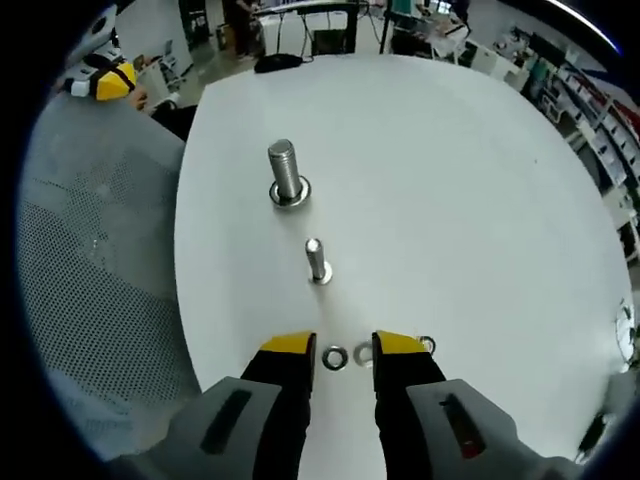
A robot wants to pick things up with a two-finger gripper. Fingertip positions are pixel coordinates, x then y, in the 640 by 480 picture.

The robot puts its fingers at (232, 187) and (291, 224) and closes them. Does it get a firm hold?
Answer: No

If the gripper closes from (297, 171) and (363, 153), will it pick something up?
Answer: No

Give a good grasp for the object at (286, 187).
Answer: [[249, 182], [324, 166]]

